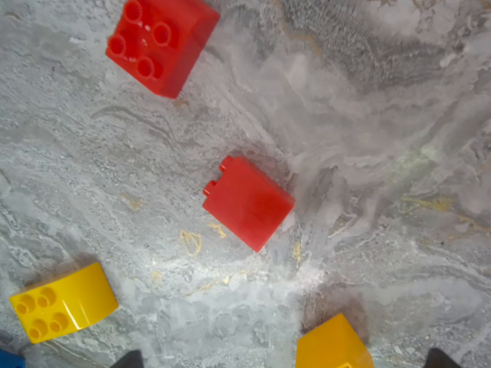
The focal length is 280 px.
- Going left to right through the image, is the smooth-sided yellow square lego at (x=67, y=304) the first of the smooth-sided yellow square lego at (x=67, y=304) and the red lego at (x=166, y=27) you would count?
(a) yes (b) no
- (a)
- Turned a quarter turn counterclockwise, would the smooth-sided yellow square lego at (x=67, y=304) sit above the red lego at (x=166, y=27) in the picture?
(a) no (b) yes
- (a)
